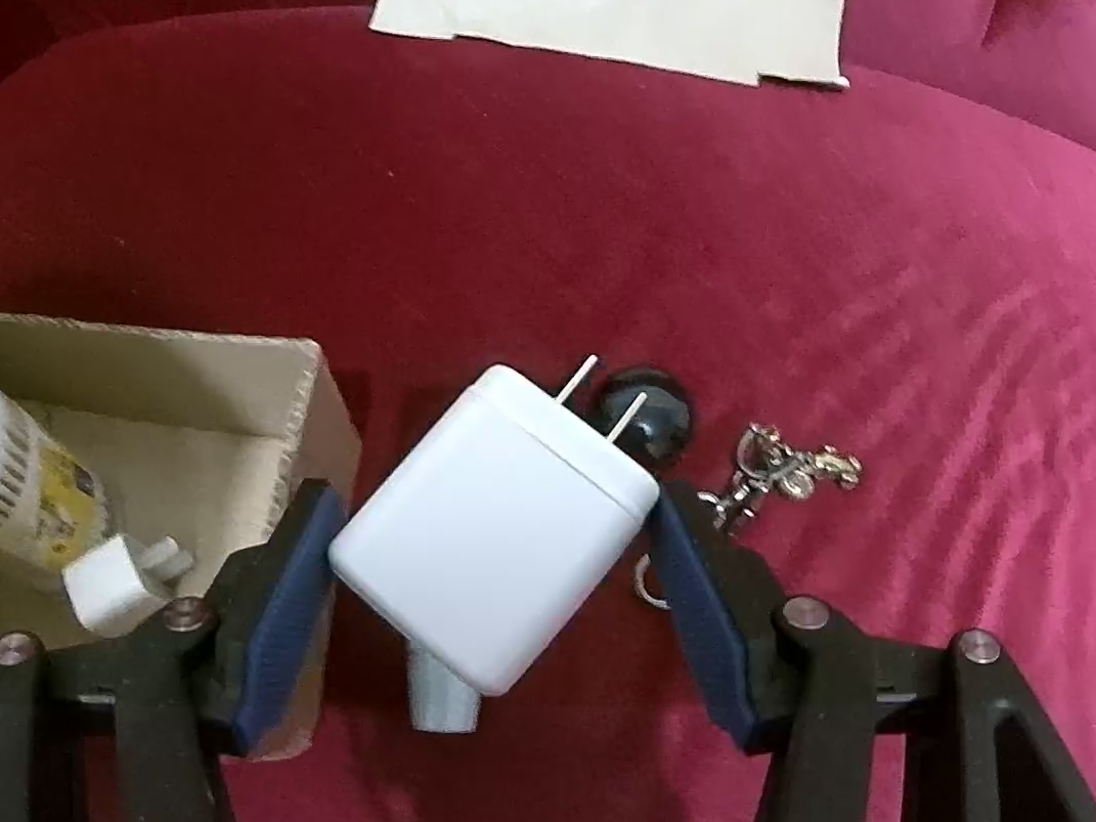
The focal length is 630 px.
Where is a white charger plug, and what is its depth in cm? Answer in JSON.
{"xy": [483, 543], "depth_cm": 10.1}
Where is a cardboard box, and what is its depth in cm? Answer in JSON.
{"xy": [199, 431], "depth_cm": 22.4}
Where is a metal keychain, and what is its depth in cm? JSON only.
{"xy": [766, 464], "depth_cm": 21.1}
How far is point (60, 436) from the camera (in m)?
0.220
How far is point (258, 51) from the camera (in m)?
0.373
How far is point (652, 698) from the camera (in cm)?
17.7
